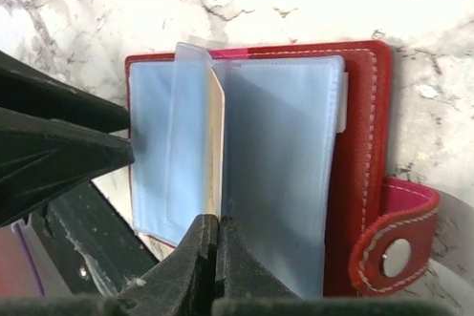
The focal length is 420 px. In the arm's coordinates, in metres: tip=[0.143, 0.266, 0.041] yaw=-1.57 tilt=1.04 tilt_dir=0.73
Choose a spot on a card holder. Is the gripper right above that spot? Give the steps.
Card holder: at (284, 92)
Where the gripper would land: (255, 214)
Gap right in the picture ≈ 0.014 m
Gap up in the picture ≈ 0.046 m
Picture right, in the arm's axes = (cos(yaw), sin(yaw)) = (cos(-1.57), sin(-1.57)) = (0.001, -1.000)
Picture up, in the arm's axes = (-sin(yaw), cos(yaw)) = (1.000, 0.001)
Move = gap right × picture right + gap up × picture up = 0.014 × (0.001, -1.000) + 0.046 × (1.000, 0.001) = (0.046, -0.014) m
New position = tip + move = (0.143, 0.266) + (0.046, -0.014) = (0.189, 0.252) m
Length of the move = √(0.046² + (-0.014)²) = 0.048 m
Lined up (within 0.02 m)? 0.048 ≥ 0.02, so no
